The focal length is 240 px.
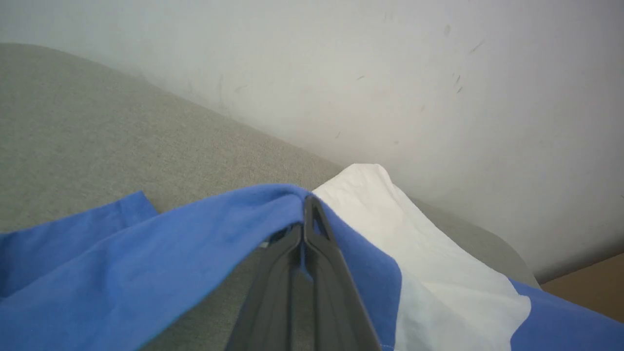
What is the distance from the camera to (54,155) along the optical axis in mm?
225

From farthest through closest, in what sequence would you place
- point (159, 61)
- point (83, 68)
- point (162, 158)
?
point (159, 61)
point (83, 68)
point (162, 158)

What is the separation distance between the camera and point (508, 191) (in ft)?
1.934

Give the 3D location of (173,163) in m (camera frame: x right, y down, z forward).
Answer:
(-0.160, -0.006, 0.276)

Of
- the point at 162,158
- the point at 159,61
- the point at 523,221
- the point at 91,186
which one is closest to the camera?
the point at 91,186

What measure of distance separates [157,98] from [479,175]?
2.226 feet

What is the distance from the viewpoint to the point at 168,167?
26.9cm

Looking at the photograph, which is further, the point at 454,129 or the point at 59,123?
the point at 454,129

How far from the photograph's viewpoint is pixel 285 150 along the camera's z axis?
38.4 centimetres

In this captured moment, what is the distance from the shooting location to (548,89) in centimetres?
43.5

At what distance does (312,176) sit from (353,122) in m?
0.195

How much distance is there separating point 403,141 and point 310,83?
238mm

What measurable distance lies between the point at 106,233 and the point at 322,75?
390mm

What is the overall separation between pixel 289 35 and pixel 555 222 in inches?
34.23

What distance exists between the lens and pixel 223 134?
0.350 meters

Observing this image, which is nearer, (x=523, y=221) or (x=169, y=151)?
(x=169, y=151)

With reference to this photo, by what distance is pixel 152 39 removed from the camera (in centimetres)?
41.8

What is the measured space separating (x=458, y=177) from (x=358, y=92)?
0.333 metres

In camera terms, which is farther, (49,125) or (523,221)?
(523,221)

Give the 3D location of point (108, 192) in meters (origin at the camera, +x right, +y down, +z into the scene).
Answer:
(-0.193, 0.023, 0.223)

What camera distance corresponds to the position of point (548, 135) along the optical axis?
1.604 ft

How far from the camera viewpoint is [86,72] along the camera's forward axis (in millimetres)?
329

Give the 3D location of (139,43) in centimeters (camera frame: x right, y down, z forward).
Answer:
(-31.2, -22.8, 42.2)
